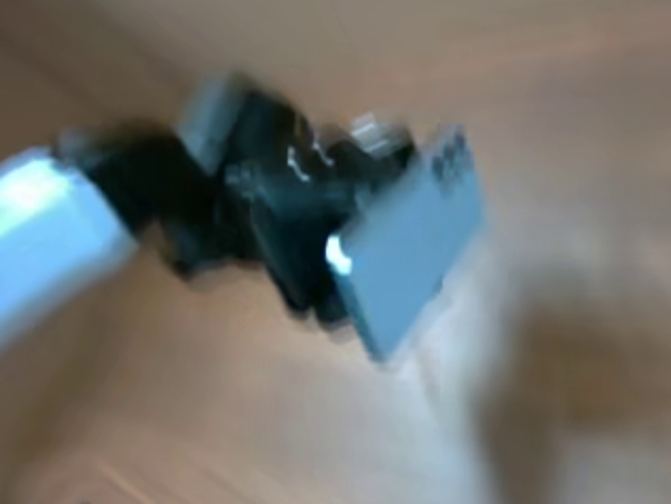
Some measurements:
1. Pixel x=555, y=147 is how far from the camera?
60.2 centimeters
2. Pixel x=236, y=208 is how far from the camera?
41.9 centimeters
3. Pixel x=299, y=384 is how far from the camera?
67.2 centimeters
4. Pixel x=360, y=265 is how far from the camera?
34.5 centimeters
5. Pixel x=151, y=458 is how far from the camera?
76.7 centimeters
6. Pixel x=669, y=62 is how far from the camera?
56.4 centimeters
